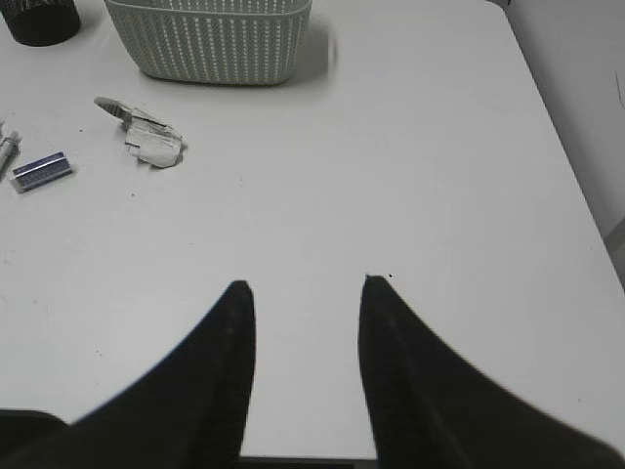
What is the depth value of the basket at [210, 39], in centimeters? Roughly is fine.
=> approximately 46 centimeters
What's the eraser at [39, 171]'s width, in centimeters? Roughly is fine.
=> approximately 2 centimeters
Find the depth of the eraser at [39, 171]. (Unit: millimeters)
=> approximately 412 millimeters
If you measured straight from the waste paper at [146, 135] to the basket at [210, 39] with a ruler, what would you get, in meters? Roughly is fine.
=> approximately 0.11 meters
